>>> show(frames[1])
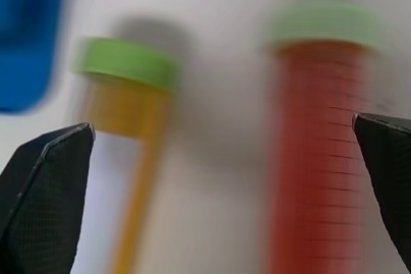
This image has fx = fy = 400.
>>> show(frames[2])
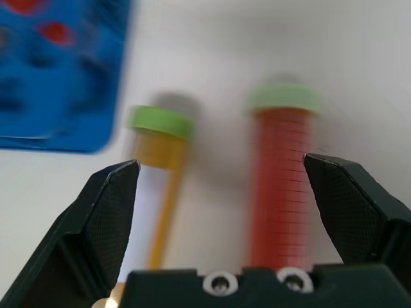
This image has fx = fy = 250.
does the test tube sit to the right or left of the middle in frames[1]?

right

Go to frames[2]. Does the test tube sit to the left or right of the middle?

right

